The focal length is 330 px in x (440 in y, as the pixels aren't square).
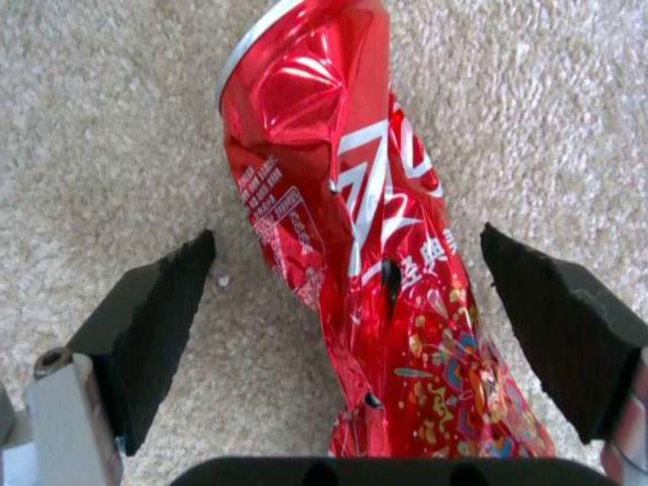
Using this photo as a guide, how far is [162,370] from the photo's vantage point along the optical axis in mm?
83

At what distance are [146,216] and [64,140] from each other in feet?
0.111

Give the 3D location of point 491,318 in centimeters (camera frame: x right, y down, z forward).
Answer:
(6.7, 2.2, 13.2)

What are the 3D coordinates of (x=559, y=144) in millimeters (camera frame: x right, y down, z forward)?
(103, -33, 144)

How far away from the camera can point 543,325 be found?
0.308 feet

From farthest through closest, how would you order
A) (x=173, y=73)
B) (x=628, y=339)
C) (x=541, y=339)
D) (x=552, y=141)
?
1. (x=552, y=141)
2. (x=173, y=73)
3. (x=541, y=339)
4. (x=628, y=339)

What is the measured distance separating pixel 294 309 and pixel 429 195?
55mm

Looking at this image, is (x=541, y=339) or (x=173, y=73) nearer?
(x=541, y=339)

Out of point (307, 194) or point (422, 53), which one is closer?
point (307, 194)

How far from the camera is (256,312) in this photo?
0.386 feet

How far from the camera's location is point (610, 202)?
14.5cm

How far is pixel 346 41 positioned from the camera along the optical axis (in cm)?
7.7

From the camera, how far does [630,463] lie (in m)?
0.072

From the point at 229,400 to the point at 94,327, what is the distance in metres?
0.055

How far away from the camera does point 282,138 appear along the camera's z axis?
3.09 inches

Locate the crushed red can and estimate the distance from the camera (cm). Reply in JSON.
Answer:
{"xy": [364, 270], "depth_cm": 8.5}

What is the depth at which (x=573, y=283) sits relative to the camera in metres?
0.086

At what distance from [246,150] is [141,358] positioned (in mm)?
44
